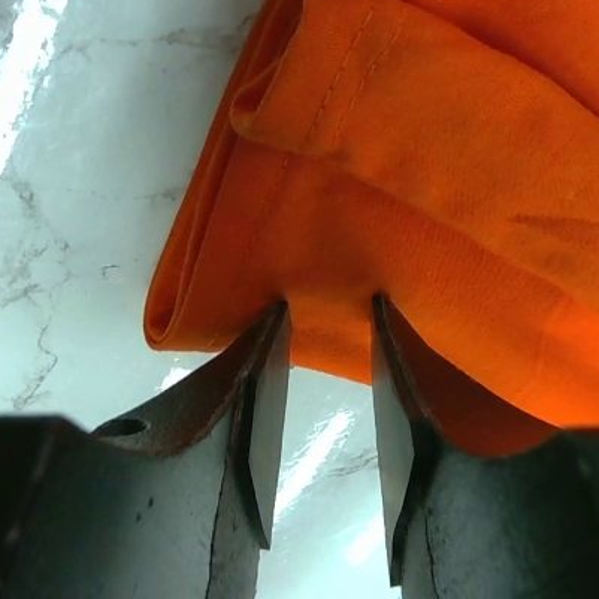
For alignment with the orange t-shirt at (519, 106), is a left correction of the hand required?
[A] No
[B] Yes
A
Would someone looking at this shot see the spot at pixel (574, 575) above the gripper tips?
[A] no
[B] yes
A
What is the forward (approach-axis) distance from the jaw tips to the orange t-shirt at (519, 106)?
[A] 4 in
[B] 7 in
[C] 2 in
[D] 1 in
D
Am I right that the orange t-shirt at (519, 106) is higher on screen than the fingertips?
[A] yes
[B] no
A
